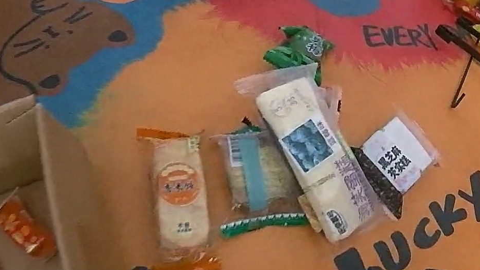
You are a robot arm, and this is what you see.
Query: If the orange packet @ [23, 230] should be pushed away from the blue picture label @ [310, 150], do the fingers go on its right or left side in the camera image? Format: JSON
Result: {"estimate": "right"}
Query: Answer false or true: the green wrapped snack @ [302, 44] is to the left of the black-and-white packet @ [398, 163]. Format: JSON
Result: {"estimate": "true"}
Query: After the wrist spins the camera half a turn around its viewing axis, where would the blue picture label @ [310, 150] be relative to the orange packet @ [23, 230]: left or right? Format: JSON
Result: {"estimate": "left"}
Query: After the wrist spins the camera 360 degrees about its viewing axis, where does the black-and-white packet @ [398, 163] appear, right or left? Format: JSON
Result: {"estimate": "right"}
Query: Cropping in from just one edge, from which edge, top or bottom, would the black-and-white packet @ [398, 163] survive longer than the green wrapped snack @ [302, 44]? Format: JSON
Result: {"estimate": "top"}
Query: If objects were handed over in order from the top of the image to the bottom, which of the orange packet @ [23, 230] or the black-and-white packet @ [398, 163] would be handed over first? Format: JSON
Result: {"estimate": "the black-and-white packet"}
